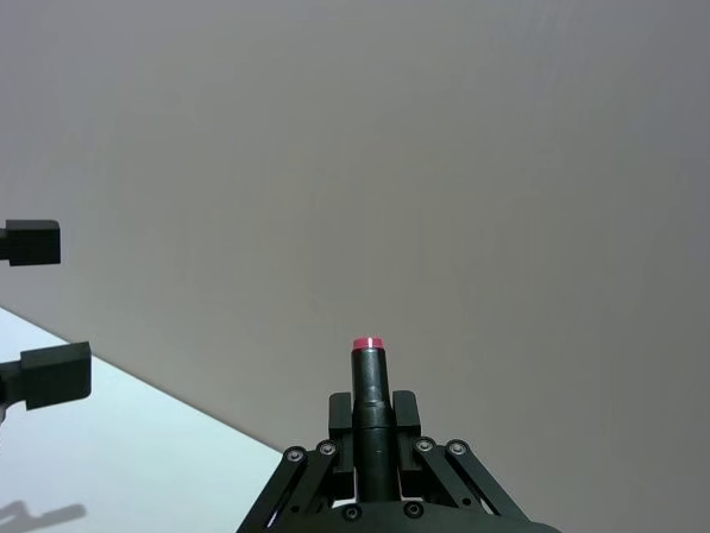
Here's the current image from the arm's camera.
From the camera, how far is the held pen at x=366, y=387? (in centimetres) About 15.2 cm.
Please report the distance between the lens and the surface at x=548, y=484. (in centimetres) About 29.9 cm from the camera.
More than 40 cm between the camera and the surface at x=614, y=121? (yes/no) No.
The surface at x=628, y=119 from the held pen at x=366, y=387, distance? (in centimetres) About 20.9 cm, straight-line.
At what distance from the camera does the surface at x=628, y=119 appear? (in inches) Maybe 9.7 in.
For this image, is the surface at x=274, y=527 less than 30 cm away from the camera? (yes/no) Yes.
